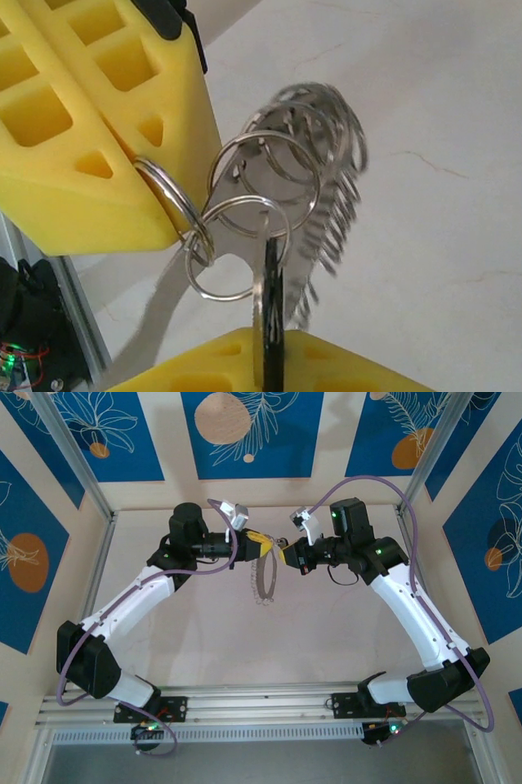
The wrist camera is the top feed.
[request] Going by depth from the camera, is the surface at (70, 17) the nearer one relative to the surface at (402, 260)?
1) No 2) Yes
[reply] 2
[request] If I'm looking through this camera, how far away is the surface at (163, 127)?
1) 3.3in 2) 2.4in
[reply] 1
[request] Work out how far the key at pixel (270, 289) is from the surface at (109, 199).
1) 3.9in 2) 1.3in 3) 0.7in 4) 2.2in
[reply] 2
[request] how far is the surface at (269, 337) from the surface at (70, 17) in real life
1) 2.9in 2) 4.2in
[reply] 1
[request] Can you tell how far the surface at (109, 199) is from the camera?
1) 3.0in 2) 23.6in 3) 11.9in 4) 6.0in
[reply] 1
